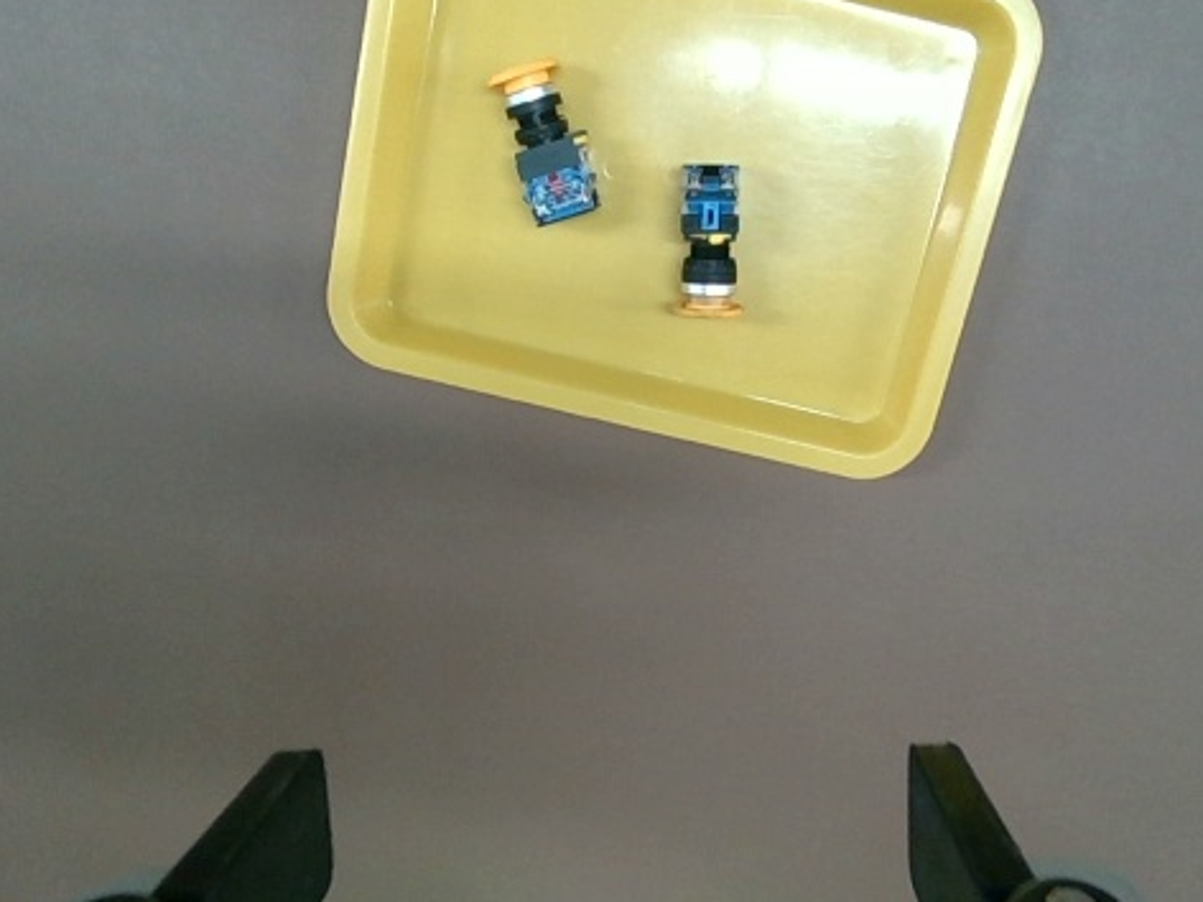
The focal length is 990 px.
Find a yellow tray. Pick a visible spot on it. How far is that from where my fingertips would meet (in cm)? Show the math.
Where the fingertips would meet: at (618, 763), depth ≈ 16.4 cm
Yellow tray: at (857, 70), depth ≈ 51.0 cm
Forward = object depth − fingertip depth = 51.0 − 16.4 = 34.6 cm
Right of the fingertips ≈ 10.1 cm
Down from the fingertips ≈ -23.3 cm
Distance = √(forward² + right² + down²) = √(34.6² + 10.1² + (-23.3)²) = 42.9 cm
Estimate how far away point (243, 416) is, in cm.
57.7
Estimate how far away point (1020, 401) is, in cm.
54.3
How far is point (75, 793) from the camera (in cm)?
64.5
